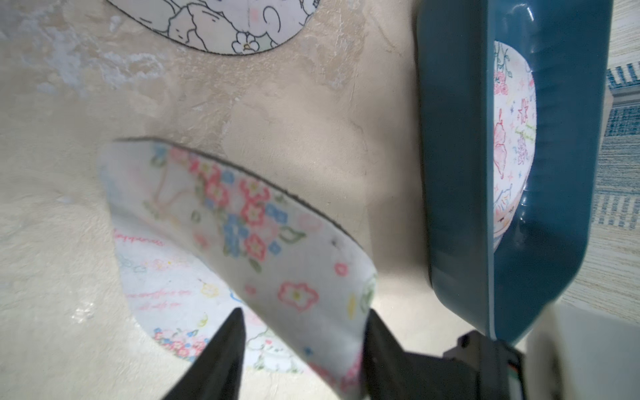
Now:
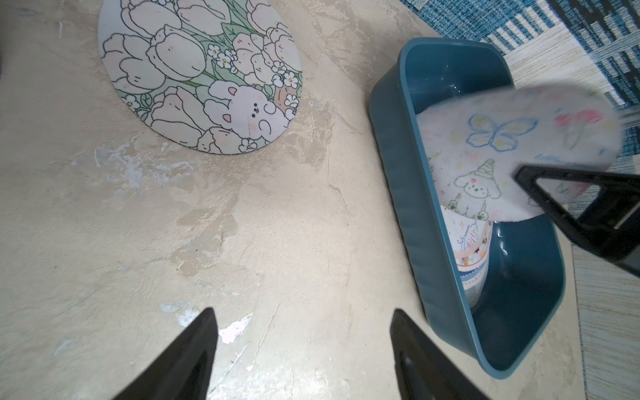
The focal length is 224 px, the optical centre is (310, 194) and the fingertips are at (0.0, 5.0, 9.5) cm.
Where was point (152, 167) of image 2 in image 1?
[97, 54]
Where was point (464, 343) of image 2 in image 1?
[474, 314]
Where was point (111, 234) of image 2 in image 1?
[40, 151]
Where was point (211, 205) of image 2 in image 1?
[191, 126]
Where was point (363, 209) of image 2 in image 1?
[386, 156]
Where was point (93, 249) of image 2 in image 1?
[13, 169]
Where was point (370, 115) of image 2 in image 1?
[416, 30]
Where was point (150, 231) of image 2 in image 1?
[102, 153]
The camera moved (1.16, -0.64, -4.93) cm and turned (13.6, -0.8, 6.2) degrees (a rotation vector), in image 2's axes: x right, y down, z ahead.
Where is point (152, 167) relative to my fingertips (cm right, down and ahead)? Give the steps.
Match in image 1: (97, 54)
Lens distortion: small
With the camera's turn undone = (97, 54) rotated by (-13.6, 0.8, -6.2) degrees = (113, 141)
Shift in x = 113 - 152 = -39 px
Pixels from centre = 113 - 310 = -197 px
Depth = (focal length * move right - pixels from centre * move ahead) / shift = (224 * 1.16 - (-197) * (-4.93)) / (-39) = (259.84 - 971.21) / (-39) = -711.37 / (-39) = 18.2 cm
Right of the camera = (x - centre x) * depth / focal length = (152 - 310) * 18.2 / 224 = -12.8 cm
Down from the camera = (y - centre y) * depth / focal length = (167 - 194) * 18.2 / 224 = -2.2 cm
Offset = (right, down, depth) - fingertips = (-12.8, -2.2, 18.2) - (0.0, 5.0, 9.5) = (-12.8, -7.2, 8.7) cm
If I closed now, would that point be between the fingertips? no
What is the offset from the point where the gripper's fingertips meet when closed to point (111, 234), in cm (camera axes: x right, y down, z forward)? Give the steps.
Match in image 1: (40, 151)
Lens distortion: small
With the camera's turn undone = (40, 151) rotated by (-13.6, 0.8, -6.2) degrees = (48, 233)
Shift in x = 48 - 111 = -63 px
Pixels from centre = 48 - 310 = -262 px
Depth = (focal length * move right - pixels from centre * move ahead) / shift = (224 * 1.16 - (-262) * (-4.93)) / (-63) = (259.84 - 1291.66) / (-63) = -1031.82 / (-63) = 16.4 cm
Right of the camera = (x - centre x) * depth / focal length = (111 - 310) * 16.4 / 224 = -14.6 cm
Down from the camera = (y - centre y) * depth / focal length = (234 - 194) * 16.4 / 224 = 2.9 cm
Offset = (right, down, depth) - fingertips = (-14.6, 2.9, 16.4) - (0.0, 5.0, 9.5) = (-14.6, -2.1, 6.9) cm
If I closed now, would that point be between the fingertips? no
